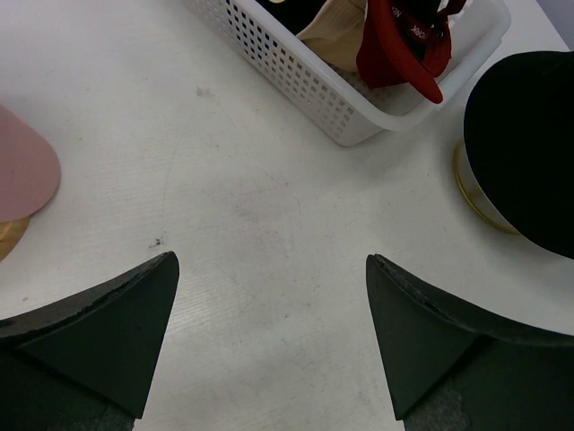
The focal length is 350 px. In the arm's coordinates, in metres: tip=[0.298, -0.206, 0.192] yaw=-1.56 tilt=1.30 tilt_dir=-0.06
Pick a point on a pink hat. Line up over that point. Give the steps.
Pink hat: at (29, 161)
Where the gripper would land: (230, 316)
Gap right in the image ≈ -0.171 m
Gap up in the image ≈ 0.104 m
Image right, in the arm's axes = (cos(yaw), sin(yaw)) = (cos(-1.56), sin(-1.56)) = (0.011, -1.000)
Image up, in the arm's axes = (-sin(yaw), cos(yaw)) = (1.000, 0.011)
Move = gap right × image right + gap up × image up = -0.171 × (0.011, -1.000) + 0.104 × (1.000, 0.011) = (0.102, 0.172) m
Goal = tip + move = (0.298, -0.206) + (0.102, 0.172) = (0.400, -0.034) m
Distance to move = √(0.102² + 0.172²) = 0.200 m
Lined up to begin with (within 0.02 m)? 0.200 ≥ 0.02, so no
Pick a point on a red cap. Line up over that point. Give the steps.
Red cap: at (397, 65)
Where the gripper would land: (230, 316)
Gap right in the image ≈ 0.081 m
Gap up in the image ≈ 0.141 m
Image right, in the arm's axes = (cos(yaw), sin(yaw)) = (cos(-1.56), sin(-1.56)) = (0.011, -1.000)
Image up, in the arm's axes = (-sin(yaw), cos(yaw)) = (1.000, 0.011)
Move = gap right × image right + gap up × image up = 0.081 × (0.011, -1.000) + 0.141 × (1.000, 0.011) = (0.142, -0.079) m
Goal = tip + move = (0.298, -0.206) + (0.142, -0.079) = (0.440, -0.285) m
Distance to move = √(0.142² + (-0.079)²) = 0.162 m
Lined up to begin with (within 0.02 m)? 0.162 ≥ 0.02, so no
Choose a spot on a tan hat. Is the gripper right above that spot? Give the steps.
Tan hat: at (334, 35)
Where the gripper would land: (230, 316)
Gap right in the image ≈ 0.070 m
Gap up in the image ≈ 0.252 m
Image right, in the arm's axes = (cos(yaw), sin(yaw)) = (cos(-1.56), sin(-1.56)) = (0.011, -1.000)
Image up, in the arm's axes = (-sin(yaw), cos(yaw)) = (1.000, 0.011)
Move = gap right × image right + gap up × image up = 0.070 × (0.011, -1.000) + 0.252 × (1.000, 0.011) = (0.253, -0.067) m
Goal = tip + move = (0.298, -0.206) + (0.253, -0.067) = (0.551, -0.273) m
Distance to move = √(0.253² + (-0.067)²) = 0.262 m
Lined up (within 0.02 m)? 0.262 ≥ 0.02, so no
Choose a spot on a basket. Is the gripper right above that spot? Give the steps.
Basket: at (352, 111)
Where the gripper would land: (230, 316)
Gap right in the image ≈ 0.084 m
Gap up in the image ≈ 0.166 m
Image right, in the arm's axes = (cos(yaw), sin(yaw)) = (cos(-1.56), sin(-1.56)) = (0.011, -1.000)
Image up, in the arm's axes = (-sin(yaw), cos(yaw)) = (1.000, 0.011)
Move = gap right × image right + gap up × image up = 0.084 × (0.011, -1.000) + 0.166 × (1.000, 0.011) = (0.167, -0.082) m
Goal = tip + move = (0.298, -0.206) + (0.167, -0.082) = (0.465, -0.288) m
Distance to move = √(0.167² + (-0.082)²) = 0.186 m
Lined up (within 0.02 m)? 0.186 ≥ 0.02, so no
